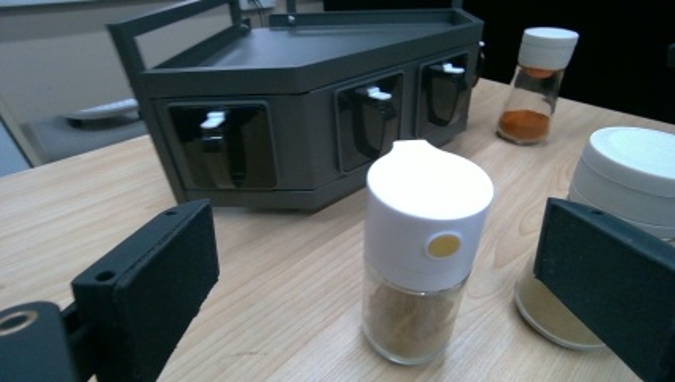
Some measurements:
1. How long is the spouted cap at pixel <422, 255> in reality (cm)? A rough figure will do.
8
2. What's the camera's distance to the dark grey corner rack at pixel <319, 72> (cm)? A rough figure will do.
29
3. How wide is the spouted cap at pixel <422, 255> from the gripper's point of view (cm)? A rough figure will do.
6
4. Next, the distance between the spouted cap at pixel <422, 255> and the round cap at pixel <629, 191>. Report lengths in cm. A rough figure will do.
11
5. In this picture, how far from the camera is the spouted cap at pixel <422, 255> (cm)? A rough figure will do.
17
